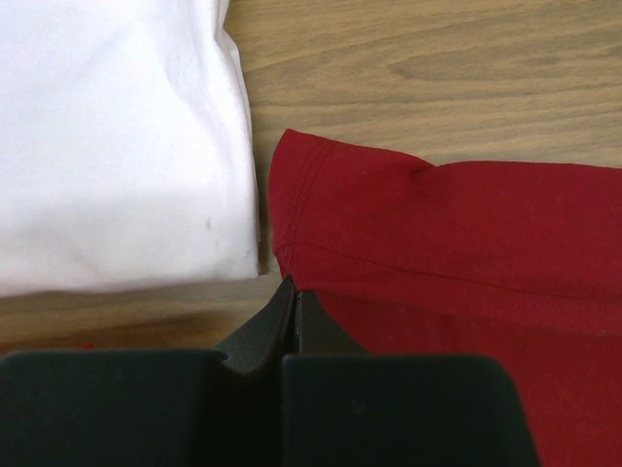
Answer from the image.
Does the gap between the lens and point (516, 161) exceed 10 inches? Return a boolean. False
What is the direct line distance between point (516, 161) and point (604, 219)? Give it in inches. 2.1 inches.
Estimate how far from the lens point (604, 219) is. Give it in inches. 7.6 inches.
Depth of point (312, 184) from the viewer? Give it in inches. 7.7 inches.
Depth of point (337, 431) from the viewer? Give it in inches. 1.2 inches.
Looking at this photo, what's the depth of point (115, 161)? Give it in inches. 6.9 inches.
Please give distance of point (115, 161) from point (337, 431). Give it in inches. 7.1 inches.
Can you tell how far point (52, 326) is from the camera? Give it in inches. 8.1 inches.
